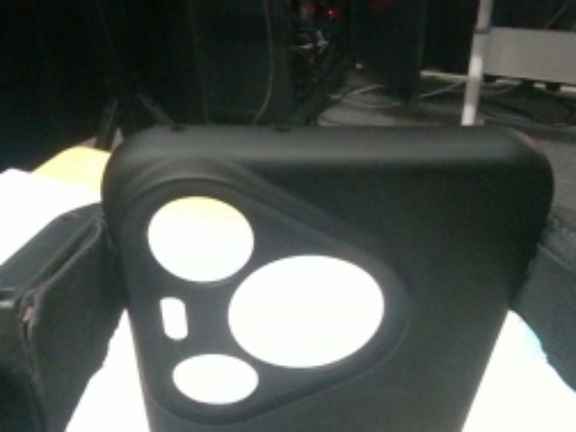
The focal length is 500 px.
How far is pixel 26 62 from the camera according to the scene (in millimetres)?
1306

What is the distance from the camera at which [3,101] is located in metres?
1.262

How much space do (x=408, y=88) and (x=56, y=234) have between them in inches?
69.52

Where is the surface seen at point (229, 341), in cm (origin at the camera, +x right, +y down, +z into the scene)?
(-1.1, 2.3, 9.2)

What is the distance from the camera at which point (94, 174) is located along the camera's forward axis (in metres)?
0.599

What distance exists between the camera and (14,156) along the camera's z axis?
133.1 centimetres

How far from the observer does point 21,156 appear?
1.354m

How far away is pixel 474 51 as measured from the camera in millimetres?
1523

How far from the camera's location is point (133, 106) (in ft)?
5.200

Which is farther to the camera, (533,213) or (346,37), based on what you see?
(346,37)

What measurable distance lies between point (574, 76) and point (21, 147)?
1.614m

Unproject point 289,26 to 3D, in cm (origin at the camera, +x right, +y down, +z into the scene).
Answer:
(0.2, -60.1, 155.7)

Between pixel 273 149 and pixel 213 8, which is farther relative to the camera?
pixel 213 8

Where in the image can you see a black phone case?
(323, 307)

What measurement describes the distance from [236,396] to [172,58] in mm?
1533

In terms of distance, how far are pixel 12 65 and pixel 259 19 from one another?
68.9 centimetres

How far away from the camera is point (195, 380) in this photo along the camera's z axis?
0.096 meters

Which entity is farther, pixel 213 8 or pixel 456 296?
pixel 213 8
